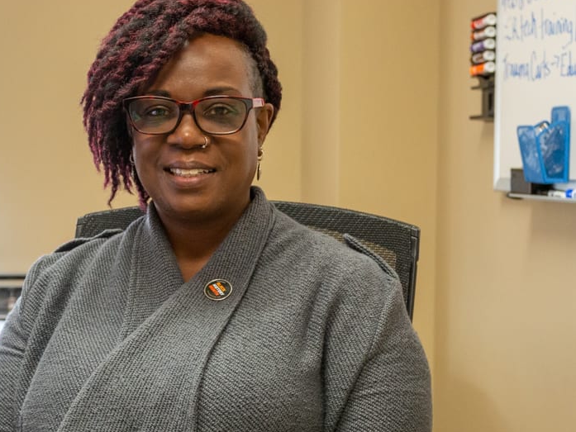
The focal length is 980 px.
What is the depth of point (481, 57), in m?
1.928
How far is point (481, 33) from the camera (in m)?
1.903
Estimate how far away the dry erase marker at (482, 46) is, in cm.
192.2
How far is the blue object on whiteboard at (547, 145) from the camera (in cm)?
163.7
